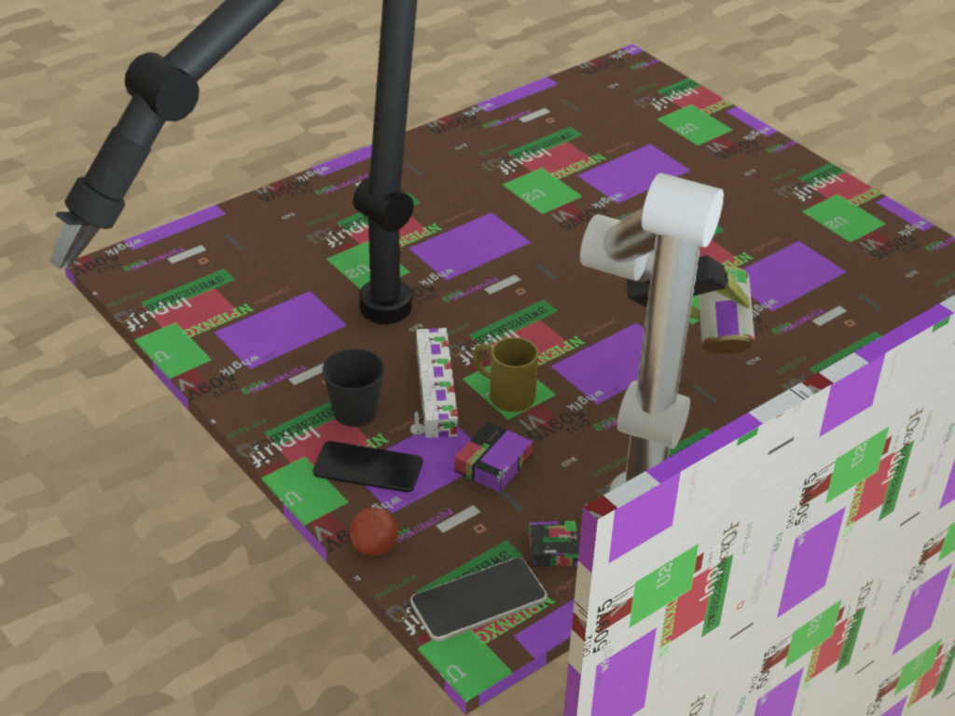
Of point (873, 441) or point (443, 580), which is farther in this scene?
point (443, 580)

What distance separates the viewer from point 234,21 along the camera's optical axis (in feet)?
5.915

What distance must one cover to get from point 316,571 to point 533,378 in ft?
3.327

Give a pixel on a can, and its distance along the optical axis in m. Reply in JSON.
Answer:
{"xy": [726, 319], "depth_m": 2.130}

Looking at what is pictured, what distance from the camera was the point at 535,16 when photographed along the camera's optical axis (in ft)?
15.600

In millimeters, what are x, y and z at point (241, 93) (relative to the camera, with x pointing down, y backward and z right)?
(-764, -4362, -683)

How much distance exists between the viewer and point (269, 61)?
450.7cm

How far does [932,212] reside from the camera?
398.4cm

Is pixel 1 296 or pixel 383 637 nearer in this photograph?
pixel 383 637

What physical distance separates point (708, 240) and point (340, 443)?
2.119 feet

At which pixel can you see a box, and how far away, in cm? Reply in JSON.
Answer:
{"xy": [493, 456], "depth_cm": 206.2}

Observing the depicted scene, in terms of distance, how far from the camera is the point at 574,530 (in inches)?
77.43

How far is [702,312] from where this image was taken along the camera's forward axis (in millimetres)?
2159

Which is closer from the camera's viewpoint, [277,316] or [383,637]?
[277,316]

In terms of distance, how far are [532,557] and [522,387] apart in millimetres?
290

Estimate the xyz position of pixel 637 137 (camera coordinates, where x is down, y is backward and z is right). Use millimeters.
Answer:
(-400, -2736, 290)

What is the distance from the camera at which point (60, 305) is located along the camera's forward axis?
3.610m

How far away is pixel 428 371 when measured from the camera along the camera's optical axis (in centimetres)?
218.2

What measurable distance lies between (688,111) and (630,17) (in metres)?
2.052
